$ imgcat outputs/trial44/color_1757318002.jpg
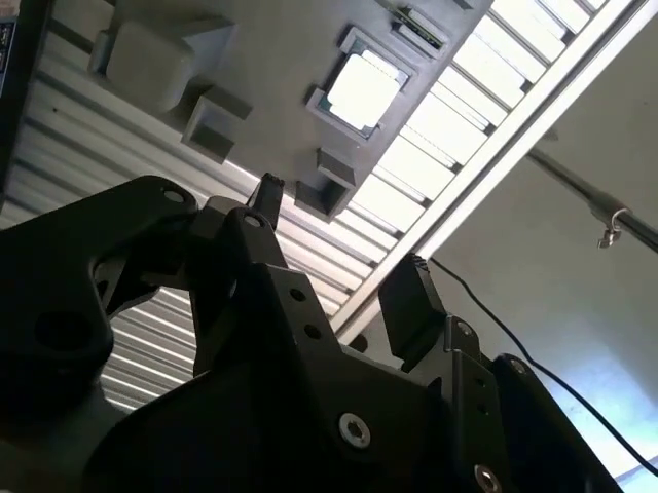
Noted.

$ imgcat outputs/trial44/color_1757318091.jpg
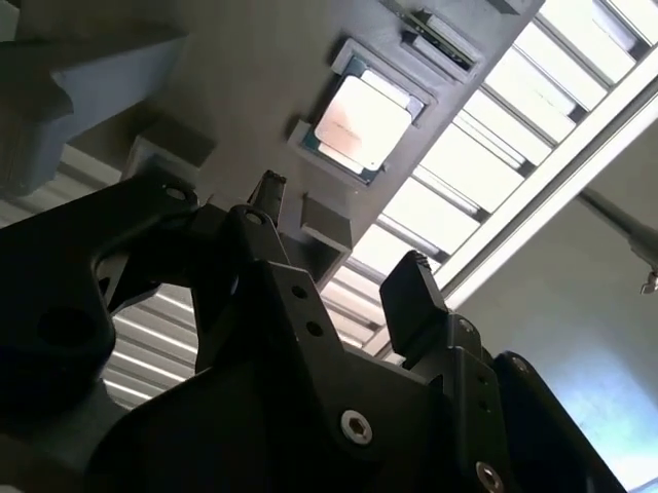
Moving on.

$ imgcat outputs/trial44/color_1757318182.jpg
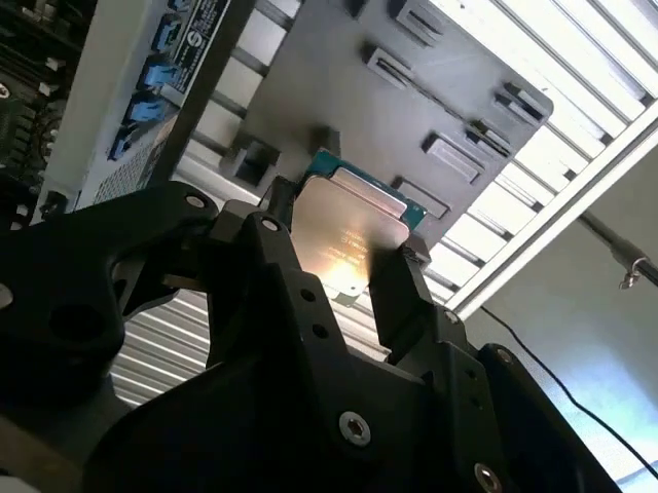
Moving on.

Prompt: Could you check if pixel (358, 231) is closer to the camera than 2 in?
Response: no

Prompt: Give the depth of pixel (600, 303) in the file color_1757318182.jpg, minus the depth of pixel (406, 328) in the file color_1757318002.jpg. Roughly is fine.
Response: 56 in

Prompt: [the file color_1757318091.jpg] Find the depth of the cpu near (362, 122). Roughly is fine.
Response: 9 in

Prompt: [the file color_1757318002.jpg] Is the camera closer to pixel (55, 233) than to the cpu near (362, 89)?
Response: yes

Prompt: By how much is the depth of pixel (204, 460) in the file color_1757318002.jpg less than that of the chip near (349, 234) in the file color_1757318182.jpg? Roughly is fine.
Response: 3 in

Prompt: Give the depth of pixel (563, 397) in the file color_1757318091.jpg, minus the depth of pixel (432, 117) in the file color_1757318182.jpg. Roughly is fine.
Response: 53 in

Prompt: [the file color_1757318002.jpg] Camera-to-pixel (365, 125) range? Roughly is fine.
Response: 12 in

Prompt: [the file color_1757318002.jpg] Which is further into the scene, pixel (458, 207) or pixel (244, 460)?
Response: pixel (458, 207)

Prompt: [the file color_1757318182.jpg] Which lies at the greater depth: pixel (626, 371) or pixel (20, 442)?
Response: pixel (626, 371)

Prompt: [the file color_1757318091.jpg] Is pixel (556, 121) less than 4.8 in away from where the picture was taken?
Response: no

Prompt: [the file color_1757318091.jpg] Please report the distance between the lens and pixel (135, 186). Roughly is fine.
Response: 4 in

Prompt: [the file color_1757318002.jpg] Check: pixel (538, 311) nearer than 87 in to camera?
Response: yes

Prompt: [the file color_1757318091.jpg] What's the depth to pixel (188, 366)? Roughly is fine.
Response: 14 in

